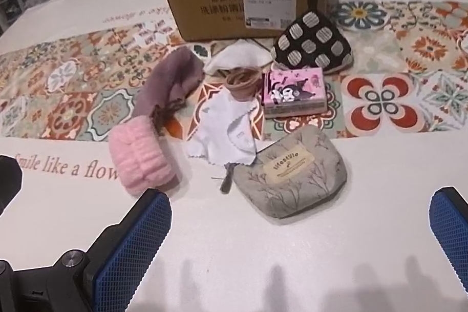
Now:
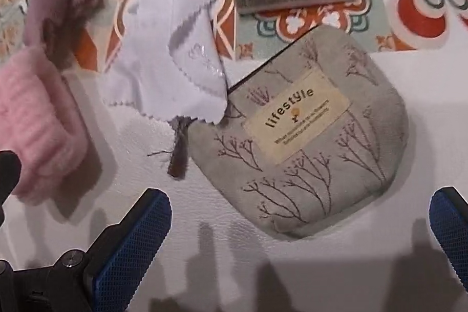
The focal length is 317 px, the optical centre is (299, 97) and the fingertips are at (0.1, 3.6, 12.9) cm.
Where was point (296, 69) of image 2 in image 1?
[291, 144]
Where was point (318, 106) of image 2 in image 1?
[300, 160]
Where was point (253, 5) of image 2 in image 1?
[273, 113]
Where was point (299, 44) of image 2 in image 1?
[294, 133]
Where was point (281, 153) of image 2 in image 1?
[279, 180]
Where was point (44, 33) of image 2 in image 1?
[153, 112]
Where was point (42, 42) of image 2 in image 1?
[151, 117]
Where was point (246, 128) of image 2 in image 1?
[263, 168]
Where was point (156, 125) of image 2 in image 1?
[216, 167]
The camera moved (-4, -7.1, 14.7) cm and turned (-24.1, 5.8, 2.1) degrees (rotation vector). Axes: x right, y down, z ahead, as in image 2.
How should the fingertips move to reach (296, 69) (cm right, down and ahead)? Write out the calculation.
Match in image 1: (291, 144)
Lens distortion: small
Without the rotation = (291, 144) rotated by (24.1, -5.8, -2.1) degrees = (257, 9)
Disparity in y = 9 - 69 = -60 px
Pixels from centre = 9 - 97 = -88 px
Depth = (focal length · move down - pixels from centre · move ahead) / disparity = (317 · (-7.1) - (-88) · 14.7) / (-60) = (-2250.7 - (-1293.6)) / (-60) = -957.1 / (-60) = 16.0 cm
Right of the camera = (x - centre x) · depth / focal length = (296 - 299) · 16.0 / 317 = -0.2 cm
Down from the camera = (y - centre y) · depth / focal length = (69 - 97) · 16.0 / 317 = -1.4 cm
From the fingertips = (right, down, depth) - fingertips = (-0.2, -1.4, 16.0) - (0.1, 3.6, 12.9) = (-0.3, -5.0, 3.1) cm
If I closed now, would that point be between the fingertips? no
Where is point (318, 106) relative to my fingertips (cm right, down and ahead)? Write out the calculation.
Match in image 1: (300, 160)
Lens distortion: small
Without the rotation = (300, 160) rotated by (24.1, -5.8, -2.1) degrees = (267, 25)
Disparity in y = 25 - 106 = -81 px
Pixels from centre = 25 - 97 = -72 px
Depth = (focal length · move down - pixels from centre · move ahead) / disparity = (317 · (-7.1) - (-72) · 14.7) / (-81) = (-2250.7 - (-1058.4)) / (-81) = -1192.3 / (-81) = 14.7 cm
Right of the camera = (x - centre x) · depth / focal length = (318 - 299) · 14.7 / 317 = 0.9 cm
Down from the camera = (y - centre y) · depth / focal length = (106 - 97) · 14.7 / 317 = 0.4 cm
From the fingertips = (right, down, depth) - fingertips = (0.9, 0.4, 14.7) - (0.1, 3.6, 12.9) = (0.8, -3.2, 1.8) cm
If I closed now, would that point be between the fingertips? no
